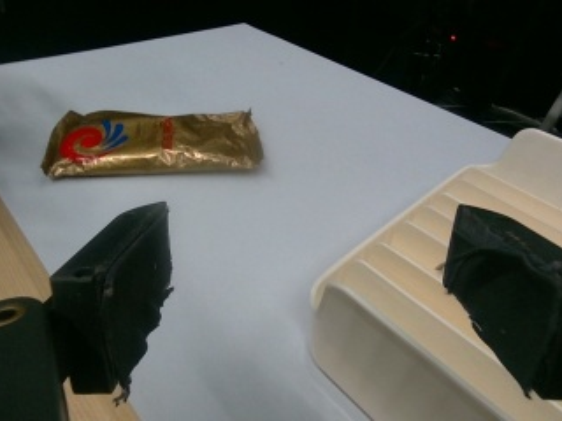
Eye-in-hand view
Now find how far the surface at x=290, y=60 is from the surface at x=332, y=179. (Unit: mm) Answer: about 310 millimetres
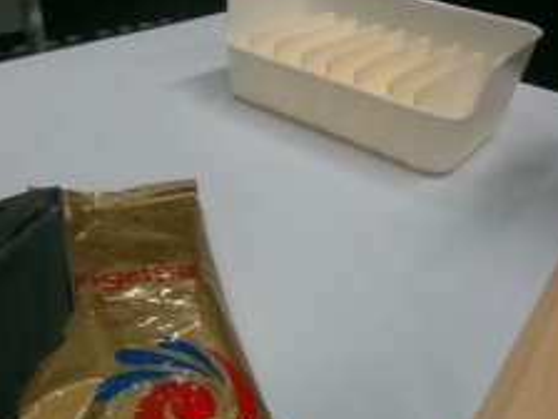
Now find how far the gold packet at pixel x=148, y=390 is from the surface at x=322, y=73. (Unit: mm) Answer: about 296 millimetres
